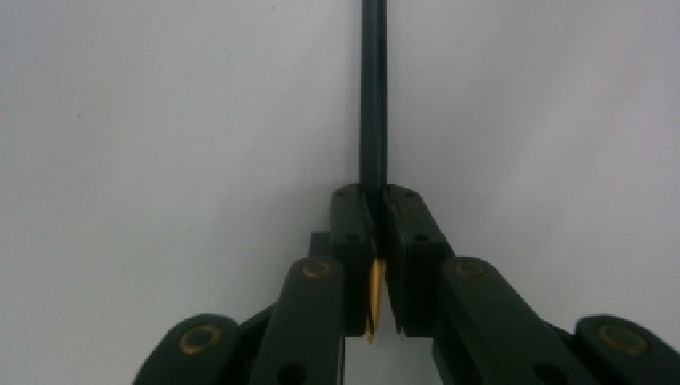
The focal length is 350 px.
please estimate depth for the surface at column 337, row 79
10.4 centimetres
Need to know if the surface at column 573, row 315 is further from the camera than the surface at column 28, row 313. (Y/N)
Y
If you stretched a string from the surface at column 28, row 313 straight to the surface at column 125, row 95, how long would it be?
7.0 centimetres
In this image, which is closer: the surface at column 505, row 267 or the surface at column 125, row 95?
the surface at column 125, row 95
Compute the norm of the vector from the surface at column 517, row 44 to the surface at column 262, row 61.
8.0 centimetres
how far is the surface at column 573, row 315 from the surface at column 505, row 267 in real life
3.3 centimetres
What's the distance from my viewpoint to the surface at column 517, row 44?
11.0 centimetres
